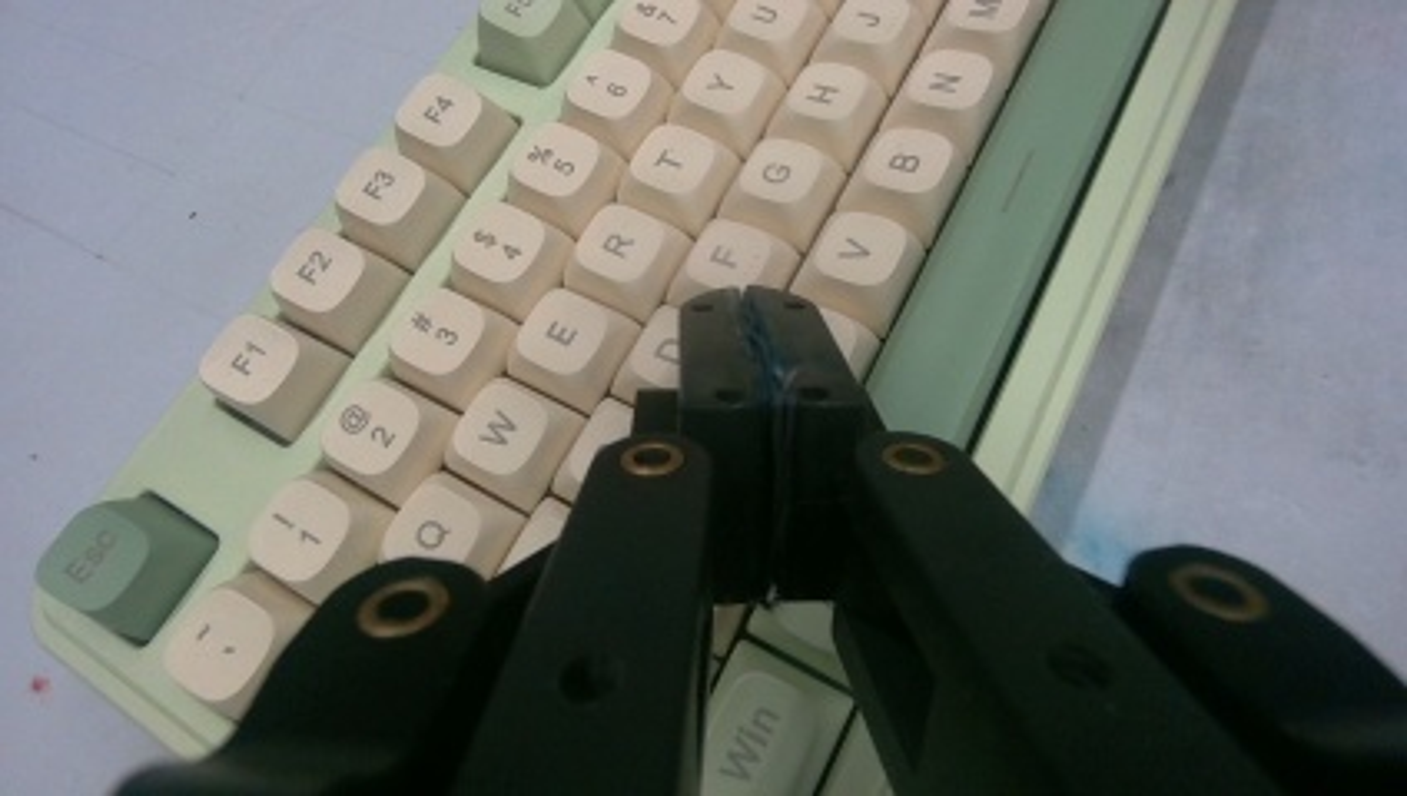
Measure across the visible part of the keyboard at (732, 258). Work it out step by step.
Physical size ~ 19.3 cm
Edges: (147, 437), (1182, 122)
Size in pixels = sqrt((1182 - 147)**2 + (437 - 122)**2) = 1082 px
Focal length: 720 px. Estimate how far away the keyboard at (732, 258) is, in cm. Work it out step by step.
Depth = focal length * physical size / size in pixels = 720 * 19.3 / 1082 = 12.8 cm
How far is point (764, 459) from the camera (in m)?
0.085
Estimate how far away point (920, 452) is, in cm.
7.9
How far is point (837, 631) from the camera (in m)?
0.088
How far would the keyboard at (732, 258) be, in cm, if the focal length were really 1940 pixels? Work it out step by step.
Depth = focal length * physical size / size in pixels = 1940 * 19.3 / 1082 = 34.6 cm
